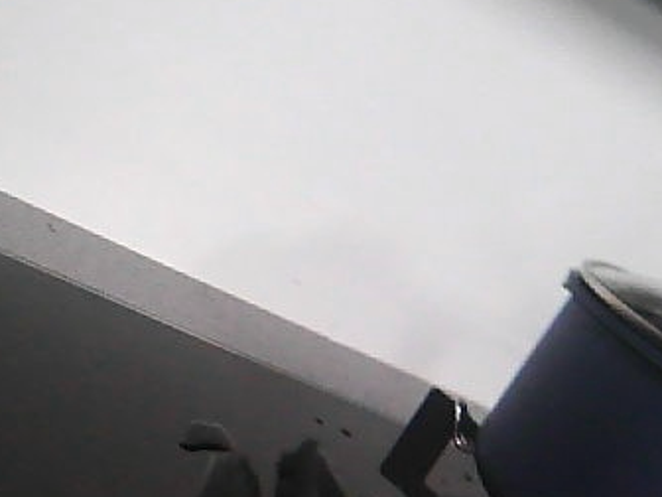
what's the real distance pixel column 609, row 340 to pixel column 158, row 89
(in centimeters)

31.4 cm.

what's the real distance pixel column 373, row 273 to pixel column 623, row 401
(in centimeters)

30.7 cm.

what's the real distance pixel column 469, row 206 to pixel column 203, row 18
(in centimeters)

20.2 cm.

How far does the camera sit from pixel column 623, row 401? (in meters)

0.323 m.

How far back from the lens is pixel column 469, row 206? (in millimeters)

616 mm.

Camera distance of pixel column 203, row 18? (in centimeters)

54.1 cm.

